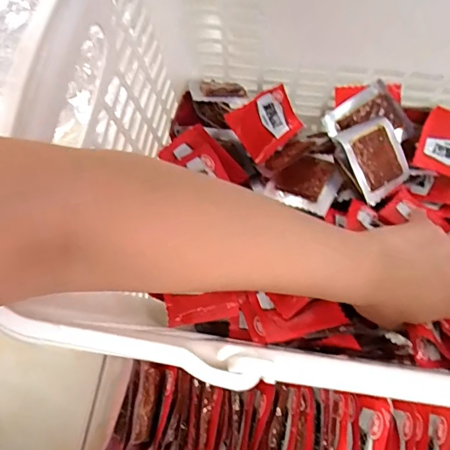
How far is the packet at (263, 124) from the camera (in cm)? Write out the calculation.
Edge pixels: (239, 141), (292, 108)
Actual size ≈ 5.8 cm
Size in pixels = sqrt((292 - 239)^2 + (141 - 108)^2) = 62 px
Focal length ≈ 440 px
Distance = focal length * actual size / size in pixels = 440 * 5.8 / 62 = 41.2 cm
